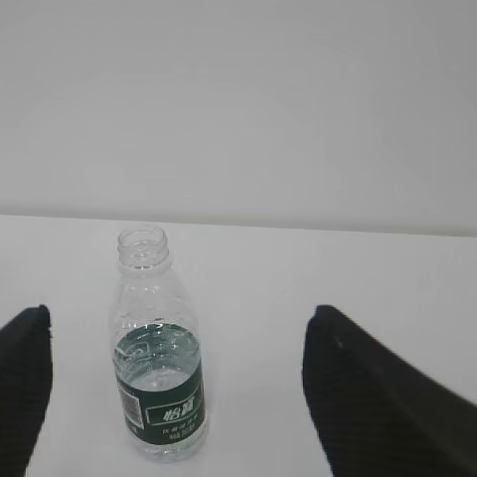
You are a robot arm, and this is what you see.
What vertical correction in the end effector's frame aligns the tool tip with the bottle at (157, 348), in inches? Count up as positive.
-5
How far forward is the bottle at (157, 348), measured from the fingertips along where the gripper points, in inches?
6
